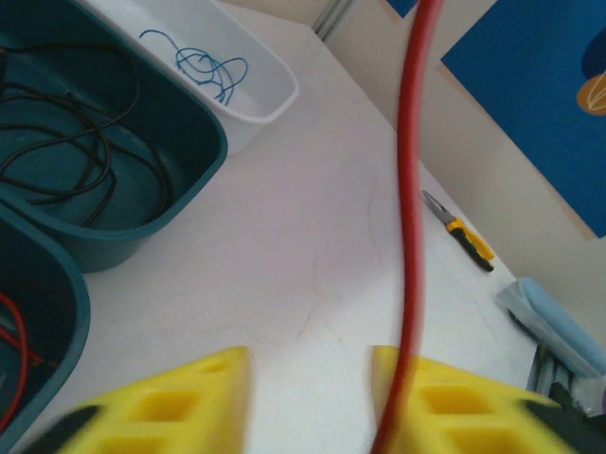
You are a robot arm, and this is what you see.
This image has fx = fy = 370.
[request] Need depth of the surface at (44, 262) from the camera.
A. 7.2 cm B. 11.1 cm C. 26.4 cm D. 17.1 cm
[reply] D. 17.1 cm
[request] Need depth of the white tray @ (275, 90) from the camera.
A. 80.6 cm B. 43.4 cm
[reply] B. 43.4 cm
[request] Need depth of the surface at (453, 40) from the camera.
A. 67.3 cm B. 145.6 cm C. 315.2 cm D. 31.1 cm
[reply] A. 67.3 cm
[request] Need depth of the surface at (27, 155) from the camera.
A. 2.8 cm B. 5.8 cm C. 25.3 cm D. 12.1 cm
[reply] C. 25.3 cm
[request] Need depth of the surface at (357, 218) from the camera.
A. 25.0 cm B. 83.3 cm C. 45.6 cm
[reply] C. 45.6 cm
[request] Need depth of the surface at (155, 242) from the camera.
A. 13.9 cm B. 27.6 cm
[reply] B. 27.6 cm
